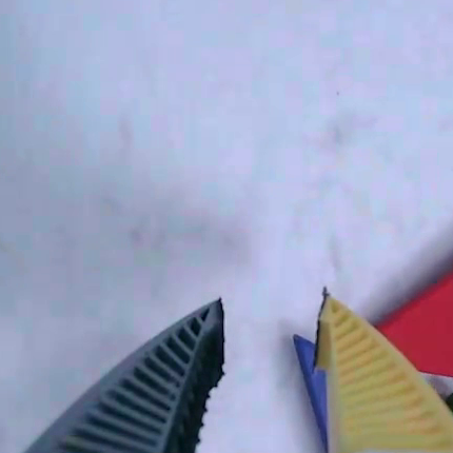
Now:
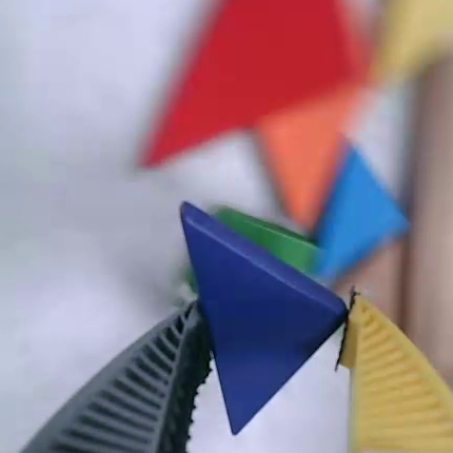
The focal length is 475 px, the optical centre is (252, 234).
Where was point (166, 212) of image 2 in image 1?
hidden
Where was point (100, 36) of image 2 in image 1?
[334, 205]
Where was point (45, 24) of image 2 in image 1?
[291, 183]
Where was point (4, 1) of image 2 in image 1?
[263, 154]
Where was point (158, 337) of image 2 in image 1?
on the gripper
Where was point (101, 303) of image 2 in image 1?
out of view
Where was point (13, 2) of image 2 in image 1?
[270, 157]
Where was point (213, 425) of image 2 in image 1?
out of view
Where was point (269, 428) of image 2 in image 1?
out of view
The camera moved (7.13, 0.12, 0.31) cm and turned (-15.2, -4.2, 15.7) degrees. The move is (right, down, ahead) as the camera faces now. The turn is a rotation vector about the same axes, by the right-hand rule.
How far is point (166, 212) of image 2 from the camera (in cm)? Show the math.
In image 1: hidden, so can't triangulate
Estimated depth ≈ 15.1 cm
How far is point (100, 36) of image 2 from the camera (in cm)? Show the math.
In image 1: (334, 205)
Lens distortion: small
Without the rotation = (334, 205) rotated by (15.2, 4.2, -15.7) degrees = (346, 45)
Parallax in x = 346 − 100 = 246 px
Pixels from centre = 346 − 252 = 94 px
Depth = (focal length × move right − pixels from centre × move ahead) ÷ parallax = (475 × 7.13 − 94 × 0.31) ÷ 246 = (3386.75 − 29.14) ÷ 246 = 3357.61 ÷ 246 = 13.6 cm
